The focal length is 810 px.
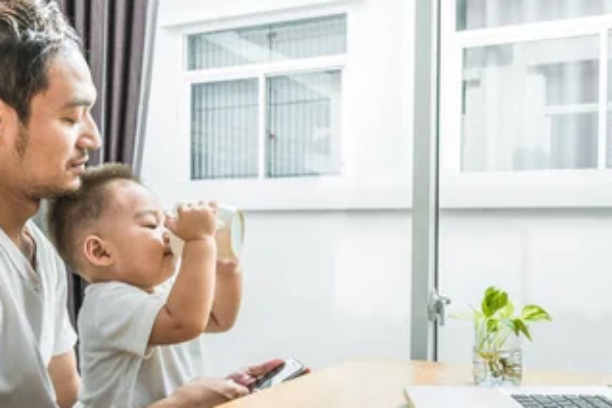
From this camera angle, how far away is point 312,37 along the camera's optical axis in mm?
2553

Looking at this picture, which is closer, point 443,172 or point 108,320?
point 108,320

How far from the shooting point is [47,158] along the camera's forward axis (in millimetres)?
1282

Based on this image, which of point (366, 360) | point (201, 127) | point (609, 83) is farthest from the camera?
point (201, 127)

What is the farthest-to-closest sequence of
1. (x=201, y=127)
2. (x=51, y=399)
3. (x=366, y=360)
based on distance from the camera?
(x=201, y=127)
(x=366, y=360)
(x=51, y=399)

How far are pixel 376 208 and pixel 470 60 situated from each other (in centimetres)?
51

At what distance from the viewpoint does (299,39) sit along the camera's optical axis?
257 centimetres

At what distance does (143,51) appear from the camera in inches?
91.4

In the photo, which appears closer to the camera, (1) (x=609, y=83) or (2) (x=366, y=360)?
(2) (x=366, y=360)

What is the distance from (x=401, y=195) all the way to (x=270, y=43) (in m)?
0.65

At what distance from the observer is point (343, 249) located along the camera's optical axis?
8.16 ft

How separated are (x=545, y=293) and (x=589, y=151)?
408 mm

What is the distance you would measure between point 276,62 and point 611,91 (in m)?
0.99

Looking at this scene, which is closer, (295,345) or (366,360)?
(366,360)

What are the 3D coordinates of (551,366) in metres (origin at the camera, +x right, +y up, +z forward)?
(0.67, -0.45, 2.20)

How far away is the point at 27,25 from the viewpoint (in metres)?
1.29

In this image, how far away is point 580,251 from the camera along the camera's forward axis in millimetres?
2181

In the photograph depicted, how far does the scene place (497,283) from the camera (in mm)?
2329

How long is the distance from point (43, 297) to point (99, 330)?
0.11 metres

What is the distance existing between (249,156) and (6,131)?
1327 millimetres

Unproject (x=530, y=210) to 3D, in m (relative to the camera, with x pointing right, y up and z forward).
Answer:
(0.63, -0.02, 2.27)

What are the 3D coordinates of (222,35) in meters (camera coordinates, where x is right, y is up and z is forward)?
(-0.27, 0.54, 2.63)

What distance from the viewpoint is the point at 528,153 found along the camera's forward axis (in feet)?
7.54
